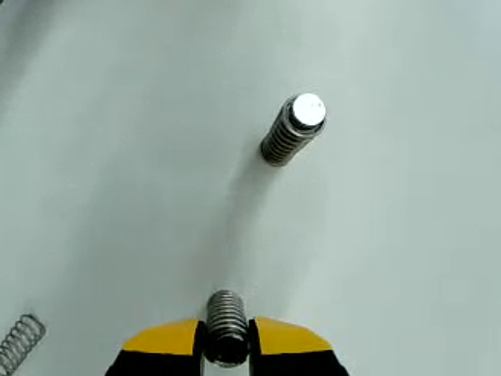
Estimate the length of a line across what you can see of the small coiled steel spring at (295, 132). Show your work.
Physical span ≈ 1.3 cm
Edges: (278, 115), (305, 142)
Span in pixels = √((305 − 278)² + (142 − 115)²) = 38 px
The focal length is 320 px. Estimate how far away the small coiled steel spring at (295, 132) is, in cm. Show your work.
Distance from the camera = focal length × physical span / span in pixels = 320 × 1.3 / 38 = 10.9 cm
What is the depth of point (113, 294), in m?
0.14
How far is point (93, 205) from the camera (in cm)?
14.9
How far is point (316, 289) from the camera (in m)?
0.15
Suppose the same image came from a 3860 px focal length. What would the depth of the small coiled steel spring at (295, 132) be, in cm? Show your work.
Distance from the camera = focal length × physical span / span in pixels = 3860 × 1.3 / 38 = 132.1 cm
